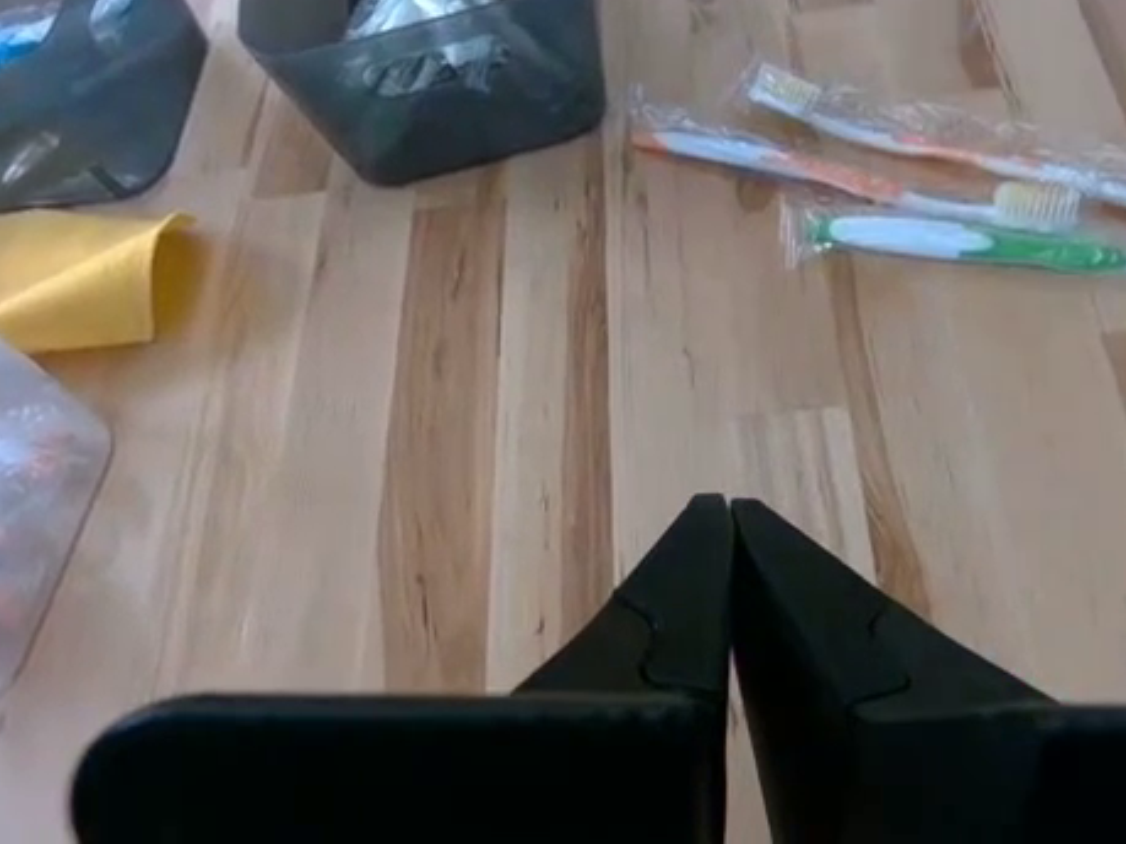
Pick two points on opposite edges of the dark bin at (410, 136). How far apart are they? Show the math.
True span ≈ 13.2 cm
Edges: (268, 72), (602, 72)
Apparent span = 602 − 268 = 334 px
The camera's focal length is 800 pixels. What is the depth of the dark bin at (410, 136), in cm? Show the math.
Distance from the camera = focal length × true span ÷ apparent span = 800 × 13.2 ÷ 334 = 31.6 cm
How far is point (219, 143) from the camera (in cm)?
39.9
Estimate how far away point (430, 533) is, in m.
0.29
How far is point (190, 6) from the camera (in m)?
0.42
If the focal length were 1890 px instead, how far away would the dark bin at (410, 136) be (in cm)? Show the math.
Distance from the camera = focal length × true span ÷ apparent span = 1890 × 13.2 ÷ 334 = 74.7 cm
